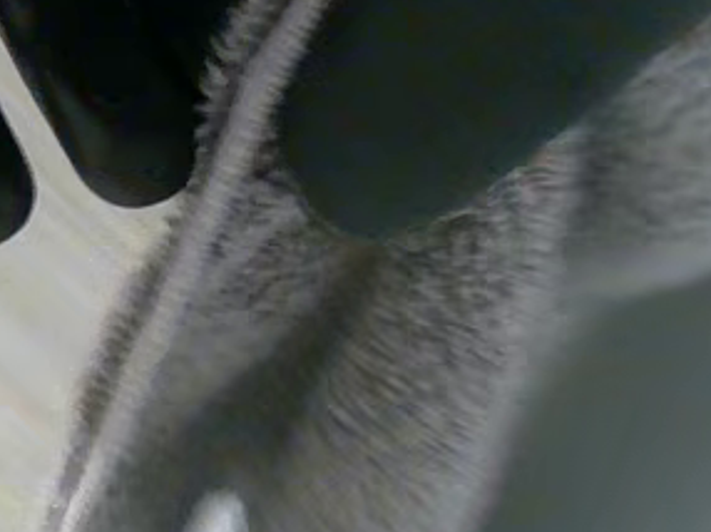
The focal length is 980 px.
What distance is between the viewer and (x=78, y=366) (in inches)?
22.20

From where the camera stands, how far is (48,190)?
55.8cm

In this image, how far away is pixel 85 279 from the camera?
567mm

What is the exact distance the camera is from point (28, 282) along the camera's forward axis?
1.809 ft

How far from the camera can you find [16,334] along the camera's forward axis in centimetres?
54.8
